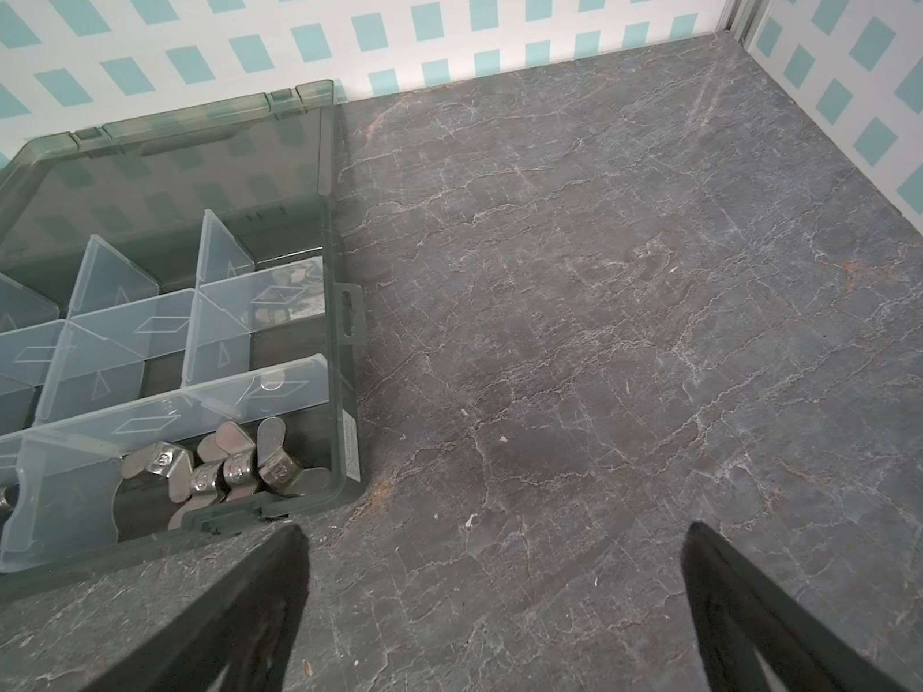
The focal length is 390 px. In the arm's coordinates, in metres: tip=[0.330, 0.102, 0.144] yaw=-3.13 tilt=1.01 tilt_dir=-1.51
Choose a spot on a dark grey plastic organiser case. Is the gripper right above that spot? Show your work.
Dark grey plastic organiser case: pixel (156, 306)
Spot straight below the gripper: (509, 567)
Offset right in the picture ≈ -0.209 m
Offset up in the picture ≈ 0.127 m
Picture right, in the arm's axes = (cos(yaw), sin(yaw)) = (cos(-3.13), sin(-3.13)) = (-1.000, -0.012)
Picture up, in the arm's axes = (-sin(yaw), cos(yaw)) = (0.012, -1.000)
Move = offset right × picture right + offset up × picture up = -0.209 × (-1.000, -0.012) + 0.127 × (0.012, -1.000) = (0.211, -0.124) m
Goal = tip + move = (0.330, 0.102) + (0.211, -0.124) = (0.541, -0.022) m
Distance to move = √(0.211² + (-0.124)²) = 0.245 m
Lined up (within 0.02 m)? 0.245 ≥ 0.02, so no
